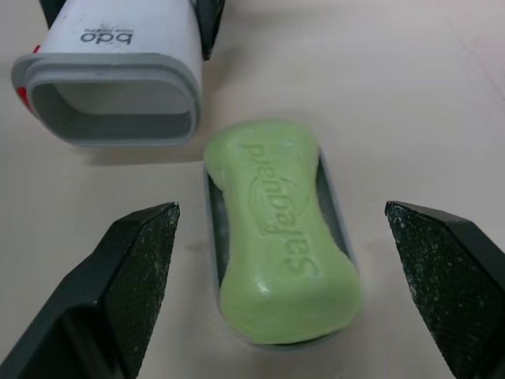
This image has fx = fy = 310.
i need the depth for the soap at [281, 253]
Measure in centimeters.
~10.0 centimeters.
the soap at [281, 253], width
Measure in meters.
~0.053 meters.
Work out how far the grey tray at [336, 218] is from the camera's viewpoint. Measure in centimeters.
~13.4 centimeters.
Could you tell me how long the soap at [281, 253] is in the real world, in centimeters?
~8.6 centimeters.
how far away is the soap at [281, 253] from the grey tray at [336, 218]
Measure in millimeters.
~44 millimeters.
